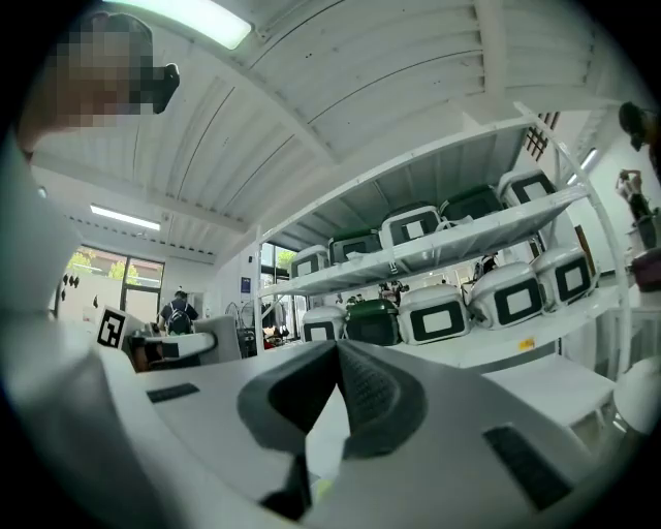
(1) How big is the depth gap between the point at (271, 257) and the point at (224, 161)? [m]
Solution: Approximately 3.55 metres
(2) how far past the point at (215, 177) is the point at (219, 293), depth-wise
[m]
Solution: Approximately 1.66 metres
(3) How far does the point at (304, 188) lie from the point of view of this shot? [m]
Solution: Approximately 1.86 metres
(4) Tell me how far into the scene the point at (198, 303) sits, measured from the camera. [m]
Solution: Approximately 2.63 metres
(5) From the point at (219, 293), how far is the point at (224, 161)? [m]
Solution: Approximately 3.08 metres
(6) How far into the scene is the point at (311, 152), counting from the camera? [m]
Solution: Approximately 1.57 metres
